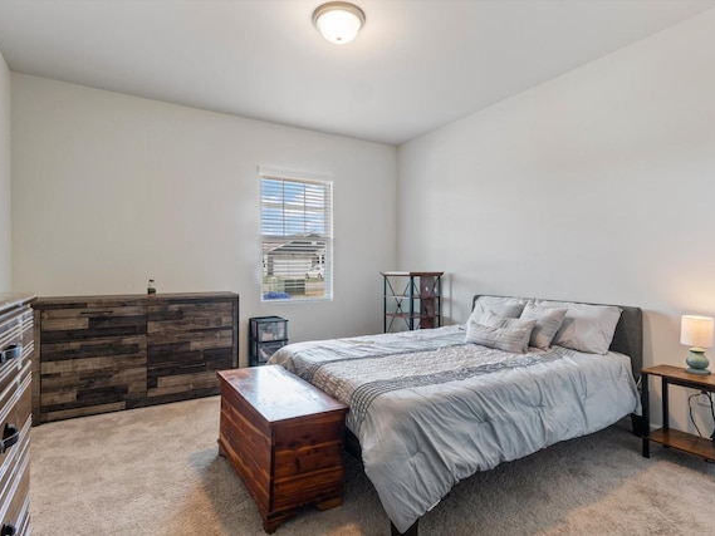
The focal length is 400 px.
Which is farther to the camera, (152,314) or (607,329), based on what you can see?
(152,314)

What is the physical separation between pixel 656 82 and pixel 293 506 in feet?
11.9

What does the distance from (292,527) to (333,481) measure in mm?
270

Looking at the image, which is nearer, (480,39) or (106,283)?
(480,39)

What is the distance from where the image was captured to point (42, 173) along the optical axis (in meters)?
3.50

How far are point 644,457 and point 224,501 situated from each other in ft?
8.51

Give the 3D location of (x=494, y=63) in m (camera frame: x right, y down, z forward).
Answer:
(1.11, -1.66, 3.25)

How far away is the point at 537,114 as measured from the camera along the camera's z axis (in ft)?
12.1

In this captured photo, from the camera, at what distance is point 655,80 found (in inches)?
114

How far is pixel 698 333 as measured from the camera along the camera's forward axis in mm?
2474

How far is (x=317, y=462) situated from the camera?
1.94 meters

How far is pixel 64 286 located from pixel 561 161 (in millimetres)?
4554

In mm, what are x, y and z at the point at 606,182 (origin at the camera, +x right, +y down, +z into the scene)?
(1973, -678, 3180)

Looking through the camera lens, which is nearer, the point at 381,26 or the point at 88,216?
the point at 381,26

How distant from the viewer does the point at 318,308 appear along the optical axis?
4904mm

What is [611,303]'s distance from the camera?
3149mm

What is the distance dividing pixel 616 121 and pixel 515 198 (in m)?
1.02

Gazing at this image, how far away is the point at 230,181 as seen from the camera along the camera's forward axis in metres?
4.34

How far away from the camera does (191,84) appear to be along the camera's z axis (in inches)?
142

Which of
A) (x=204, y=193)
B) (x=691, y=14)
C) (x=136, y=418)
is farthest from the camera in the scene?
(x=204, y=193)

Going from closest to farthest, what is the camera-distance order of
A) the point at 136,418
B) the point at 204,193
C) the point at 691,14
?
the point at 691,14 → the point at 136,418 → the point at 204,193

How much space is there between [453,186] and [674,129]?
83.2 inches

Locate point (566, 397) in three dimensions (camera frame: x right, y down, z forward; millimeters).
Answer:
(1265, 785, 2430)
